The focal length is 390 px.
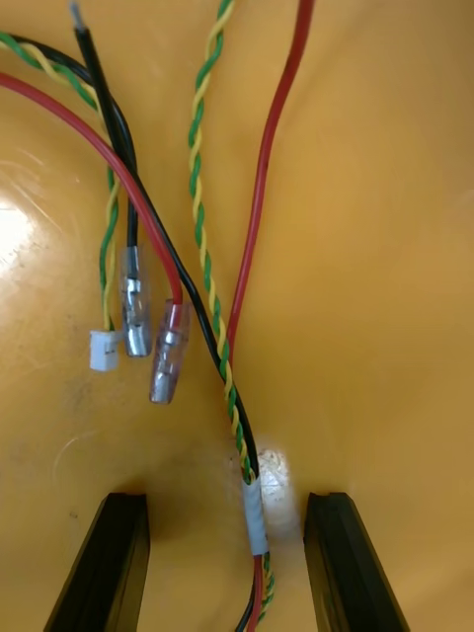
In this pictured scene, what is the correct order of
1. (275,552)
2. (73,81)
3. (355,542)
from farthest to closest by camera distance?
(275,552) > (355,542) > (73,81)

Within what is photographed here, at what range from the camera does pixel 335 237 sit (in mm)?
76

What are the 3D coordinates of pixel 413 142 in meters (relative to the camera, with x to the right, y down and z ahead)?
(0.033, -0.031, 0.070)

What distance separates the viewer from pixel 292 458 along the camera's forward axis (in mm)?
95

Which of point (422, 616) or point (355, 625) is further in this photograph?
point (422, 616)

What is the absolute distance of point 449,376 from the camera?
87mm

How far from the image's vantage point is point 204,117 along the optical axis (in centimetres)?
6.8

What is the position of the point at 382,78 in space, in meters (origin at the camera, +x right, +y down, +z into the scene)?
(0.026, -0.041, 0.066)

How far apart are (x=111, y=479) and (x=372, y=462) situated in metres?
0.065

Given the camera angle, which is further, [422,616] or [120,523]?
[422,616]

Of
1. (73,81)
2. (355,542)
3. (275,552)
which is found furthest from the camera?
(275,552)

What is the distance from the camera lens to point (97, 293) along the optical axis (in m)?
0.079

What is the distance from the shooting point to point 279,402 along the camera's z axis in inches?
3.49

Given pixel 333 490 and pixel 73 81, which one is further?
pixel 333 490

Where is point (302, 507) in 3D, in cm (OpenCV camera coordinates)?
(1.9, 5.0, 10.0)

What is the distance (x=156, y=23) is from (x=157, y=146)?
0.019m

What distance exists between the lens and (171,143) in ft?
0.226

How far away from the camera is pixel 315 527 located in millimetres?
89

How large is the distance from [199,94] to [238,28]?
0.012m

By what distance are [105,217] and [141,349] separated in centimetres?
2.6

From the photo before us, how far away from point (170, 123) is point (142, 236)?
20 millimetres

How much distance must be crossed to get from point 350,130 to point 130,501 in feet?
0.311

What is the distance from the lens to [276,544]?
10.5 centimetres
